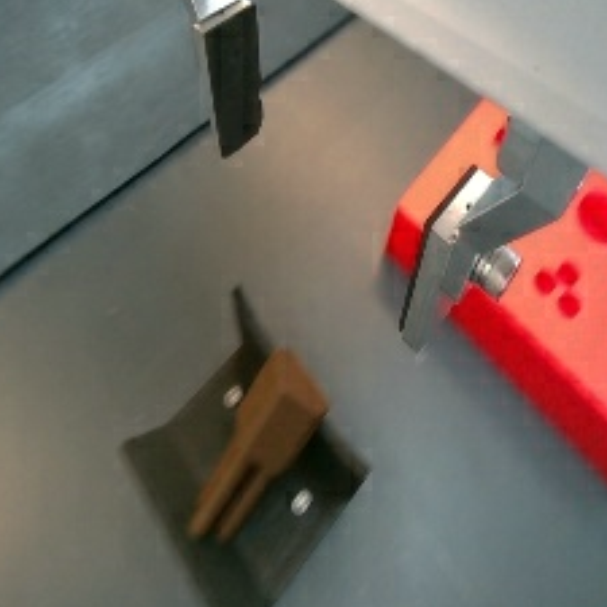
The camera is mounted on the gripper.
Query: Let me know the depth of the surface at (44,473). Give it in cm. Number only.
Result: 30.0
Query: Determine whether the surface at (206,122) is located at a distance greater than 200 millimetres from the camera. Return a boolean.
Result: True
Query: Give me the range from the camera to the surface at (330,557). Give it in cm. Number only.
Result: 28.9
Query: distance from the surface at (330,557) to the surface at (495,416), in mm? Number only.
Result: 151
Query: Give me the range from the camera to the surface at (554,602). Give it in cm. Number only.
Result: 28.5
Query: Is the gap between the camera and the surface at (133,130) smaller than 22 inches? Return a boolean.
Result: True
